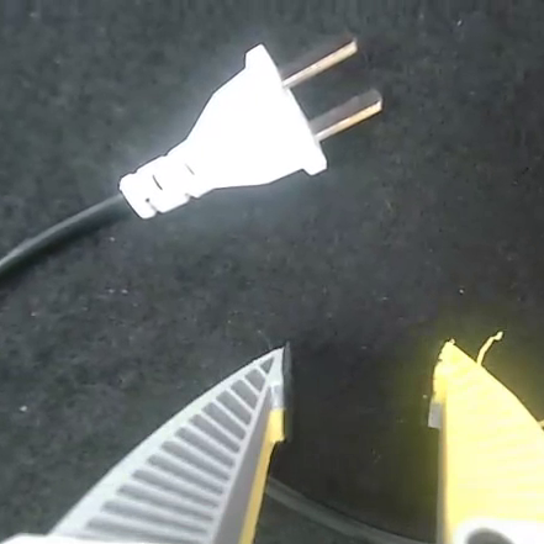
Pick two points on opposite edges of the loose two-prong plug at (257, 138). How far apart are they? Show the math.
Real span ≈ 2.1 cm
Endpoints: (212, 93), (292, 173)
Span in pixels = √((292 - 212)² + (173 - 93)²) = 113 px
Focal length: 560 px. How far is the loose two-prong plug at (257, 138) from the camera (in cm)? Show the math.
Depth = focal length · real span / span in pixels = 560 · 2.1 / 113 = 10.4 cm
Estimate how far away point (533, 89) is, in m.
0.132
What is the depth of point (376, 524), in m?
0.139
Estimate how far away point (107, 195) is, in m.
0.117
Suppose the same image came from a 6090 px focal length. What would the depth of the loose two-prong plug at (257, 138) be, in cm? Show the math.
Depth = focal length · real span / span in pixels = 6090 · 2.1 / 113 = 113.2 cm
